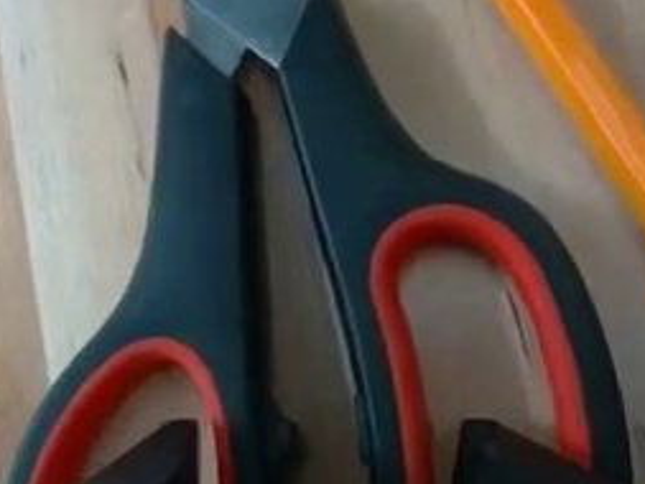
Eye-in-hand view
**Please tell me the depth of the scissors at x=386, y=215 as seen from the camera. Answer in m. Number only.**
0.105

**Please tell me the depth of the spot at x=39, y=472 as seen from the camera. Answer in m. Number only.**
0.100

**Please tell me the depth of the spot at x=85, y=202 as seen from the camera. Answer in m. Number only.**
0.119

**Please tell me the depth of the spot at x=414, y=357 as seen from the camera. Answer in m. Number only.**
0.103

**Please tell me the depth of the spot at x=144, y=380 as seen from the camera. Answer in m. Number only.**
0.106

